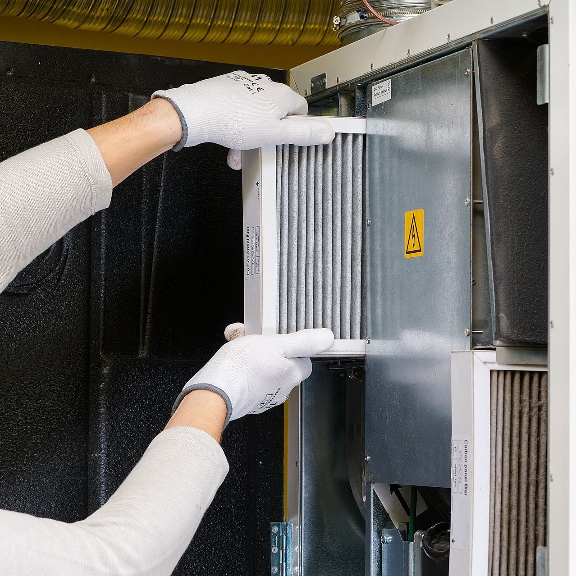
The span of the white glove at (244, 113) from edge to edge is 0.3 feet.
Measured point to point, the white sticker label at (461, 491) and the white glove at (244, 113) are 1.5 feet apart.
